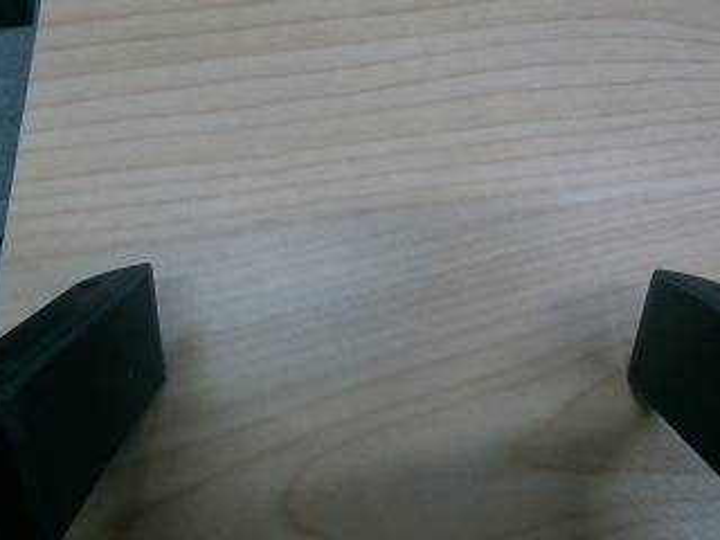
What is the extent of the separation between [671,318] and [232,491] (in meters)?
0.080

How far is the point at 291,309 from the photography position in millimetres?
102

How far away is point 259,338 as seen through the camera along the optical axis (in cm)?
9.9

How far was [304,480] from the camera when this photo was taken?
0.289 ft

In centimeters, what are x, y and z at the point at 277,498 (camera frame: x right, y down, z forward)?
(-1.5, 4.1, 8.7)

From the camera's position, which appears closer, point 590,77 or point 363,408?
point 363,408

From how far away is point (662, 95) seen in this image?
12.8 centimetres

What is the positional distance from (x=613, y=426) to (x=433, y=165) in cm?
6.7

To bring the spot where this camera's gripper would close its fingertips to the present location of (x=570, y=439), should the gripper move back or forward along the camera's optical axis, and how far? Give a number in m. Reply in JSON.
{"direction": "back", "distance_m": 0.020}

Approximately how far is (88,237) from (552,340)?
10.3cm

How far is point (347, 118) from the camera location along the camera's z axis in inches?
4.83

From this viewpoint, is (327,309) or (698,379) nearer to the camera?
(698,379)

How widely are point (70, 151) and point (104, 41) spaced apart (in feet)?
0.125

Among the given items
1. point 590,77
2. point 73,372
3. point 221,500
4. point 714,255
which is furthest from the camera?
point 590,77

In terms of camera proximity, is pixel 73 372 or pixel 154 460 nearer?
pixel 73 372

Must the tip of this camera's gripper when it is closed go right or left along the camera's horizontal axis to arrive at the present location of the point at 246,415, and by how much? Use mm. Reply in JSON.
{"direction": "left", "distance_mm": 30}

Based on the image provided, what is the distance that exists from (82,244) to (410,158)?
78 mm

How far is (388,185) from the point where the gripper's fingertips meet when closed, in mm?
26

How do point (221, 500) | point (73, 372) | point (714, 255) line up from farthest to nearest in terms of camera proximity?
point (714, 255)
point (221, 500)
point (73, 372)

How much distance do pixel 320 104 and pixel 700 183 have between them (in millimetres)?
94

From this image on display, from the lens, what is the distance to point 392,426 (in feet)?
0.304

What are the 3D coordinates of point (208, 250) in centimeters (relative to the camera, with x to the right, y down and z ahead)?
(-3.3, -0.4, 10.7)

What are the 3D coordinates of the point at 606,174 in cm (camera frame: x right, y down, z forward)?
(5.9, -2.3, 11.7)

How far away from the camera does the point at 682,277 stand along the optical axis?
0.079 meters

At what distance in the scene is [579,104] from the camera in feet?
0.414

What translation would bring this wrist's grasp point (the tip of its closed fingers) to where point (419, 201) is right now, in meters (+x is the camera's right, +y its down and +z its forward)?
(0.006, -0.022, 0.001)

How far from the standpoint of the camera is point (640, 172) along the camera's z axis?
118 millimetres
